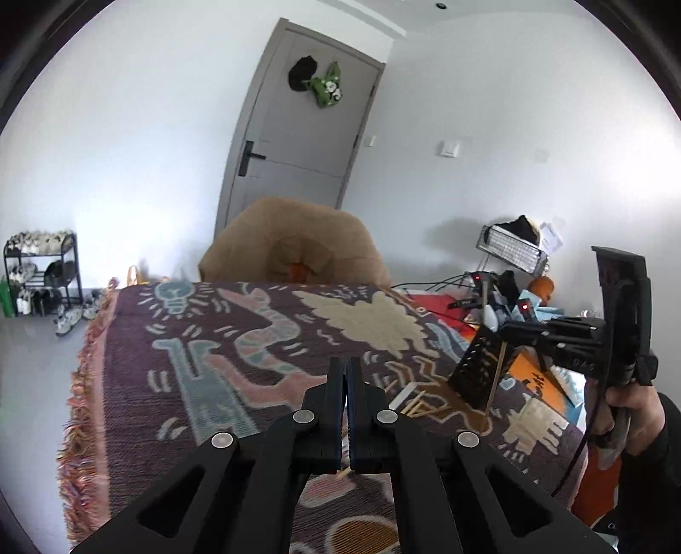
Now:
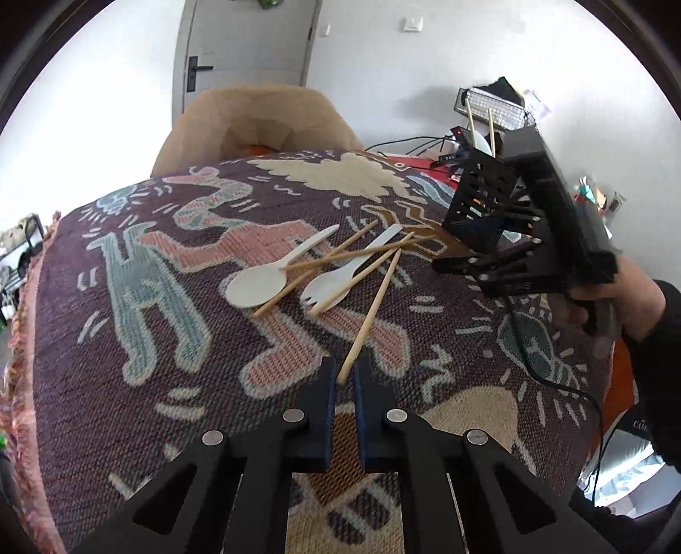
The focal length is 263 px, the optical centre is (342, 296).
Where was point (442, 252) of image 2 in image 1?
[443, 408]
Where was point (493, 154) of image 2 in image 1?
[495, 328]
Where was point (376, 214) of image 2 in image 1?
[396, 372]
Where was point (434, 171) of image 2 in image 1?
[450, 318]
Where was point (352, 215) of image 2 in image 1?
[378, 372]
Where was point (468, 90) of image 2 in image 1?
[491, 228]
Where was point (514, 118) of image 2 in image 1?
[528, 257]
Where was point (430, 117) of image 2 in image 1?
[455, 250]
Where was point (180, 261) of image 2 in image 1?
[247, 396]
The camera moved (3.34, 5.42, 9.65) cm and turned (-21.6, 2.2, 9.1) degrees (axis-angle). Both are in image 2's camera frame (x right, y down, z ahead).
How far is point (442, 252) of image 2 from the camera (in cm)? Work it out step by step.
Same point in image 1: (443, 408)
Lens distortion: too large to triangulate
Estimated depth: about 28.5 cm
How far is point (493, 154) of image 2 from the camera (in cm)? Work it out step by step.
Same point in image 1: (495, 328)
Lens distortion: too large to triangulate
Estimated depth: about 26.0 cm
